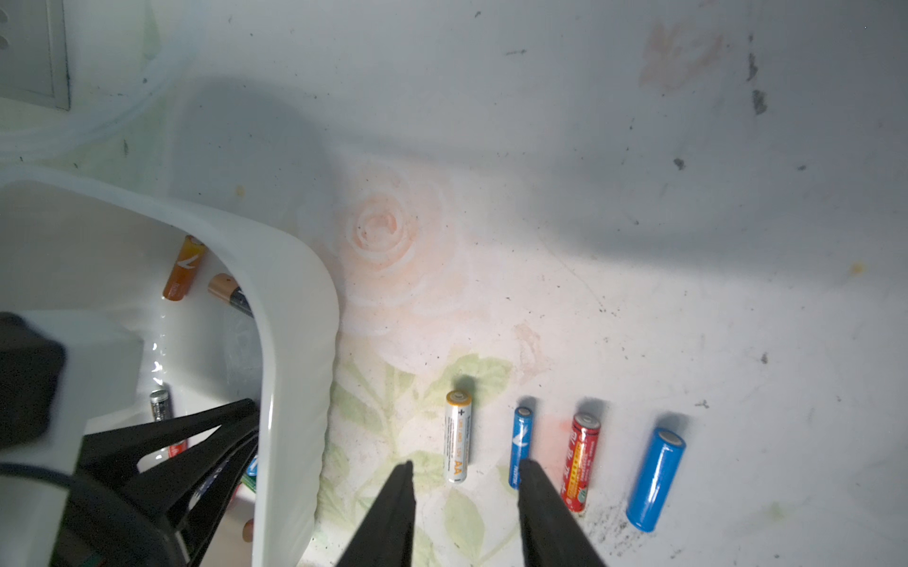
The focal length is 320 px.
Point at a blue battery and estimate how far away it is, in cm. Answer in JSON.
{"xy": [667, 445], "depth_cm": 15.3}
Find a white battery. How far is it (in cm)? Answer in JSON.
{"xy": [458, 412], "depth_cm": 17.2}
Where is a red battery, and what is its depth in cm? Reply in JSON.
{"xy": [584, 433], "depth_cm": 16.1}
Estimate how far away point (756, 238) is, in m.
0.14
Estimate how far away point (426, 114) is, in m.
0.16
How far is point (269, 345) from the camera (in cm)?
12.1
